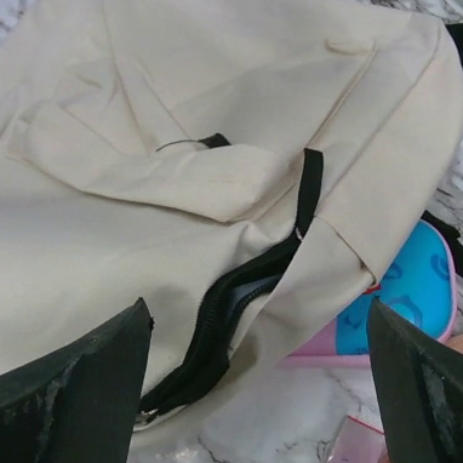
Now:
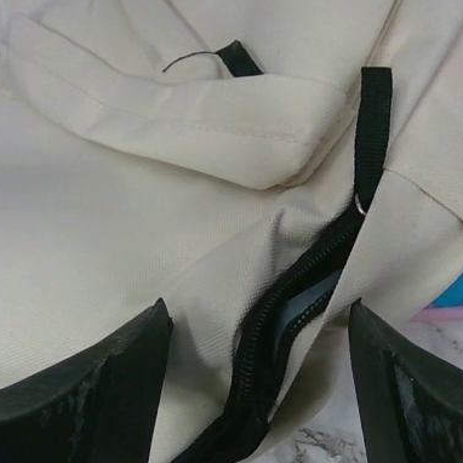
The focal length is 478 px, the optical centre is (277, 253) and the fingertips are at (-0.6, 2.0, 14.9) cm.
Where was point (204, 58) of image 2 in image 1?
[188, 145]
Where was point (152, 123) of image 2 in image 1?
[141, 180]
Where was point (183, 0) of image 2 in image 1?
[177, 112]
